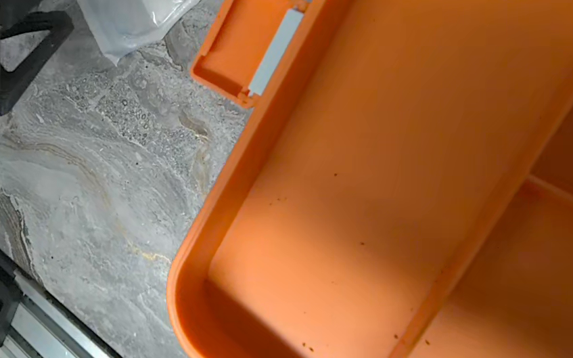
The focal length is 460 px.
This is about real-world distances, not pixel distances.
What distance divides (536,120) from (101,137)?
276mm

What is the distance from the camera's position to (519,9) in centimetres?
16.2

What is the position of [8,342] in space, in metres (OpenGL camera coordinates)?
(-0.234, -0.130, -0.348)

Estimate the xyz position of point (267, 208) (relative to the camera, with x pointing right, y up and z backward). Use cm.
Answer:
(-1.0, -1.1, -19.2)

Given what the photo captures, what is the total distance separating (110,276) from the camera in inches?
12.85

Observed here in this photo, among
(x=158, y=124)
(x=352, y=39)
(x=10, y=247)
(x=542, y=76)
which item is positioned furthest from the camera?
(x=10, y=247)

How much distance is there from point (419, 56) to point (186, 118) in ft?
0.61

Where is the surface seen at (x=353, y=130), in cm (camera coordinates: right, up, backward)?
(2.2, 1.7, -18.1)

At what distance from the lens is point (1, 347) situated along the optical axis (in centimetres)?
34.8

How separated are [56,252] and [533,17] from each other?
33.0 cm

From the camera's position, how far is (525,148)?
162 mm

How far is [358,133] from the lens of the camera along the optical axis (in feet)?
0.59

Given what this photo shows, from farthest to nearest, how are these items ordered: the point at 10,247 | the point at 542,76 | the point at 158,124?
the point at 10,247 > the point at 158,124 > the point at 542,76

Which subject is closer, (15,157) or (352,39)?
(352,39)

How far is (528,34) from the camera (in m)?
0.16

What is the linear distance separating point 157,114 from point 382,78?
0.19m

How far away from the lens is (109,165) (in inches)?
13.00

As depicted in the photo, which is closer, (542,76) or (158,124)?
(542,76)

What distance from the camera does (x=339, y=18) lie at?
0.18 m

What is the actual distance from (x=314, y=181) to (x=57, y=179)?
250mm

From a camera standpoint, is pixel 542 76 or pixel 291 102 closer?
pixel 542 76

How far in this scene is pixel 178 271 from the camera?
0.594 feet

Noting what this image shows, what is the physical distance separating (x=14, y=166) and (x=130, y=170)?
0.400 feet
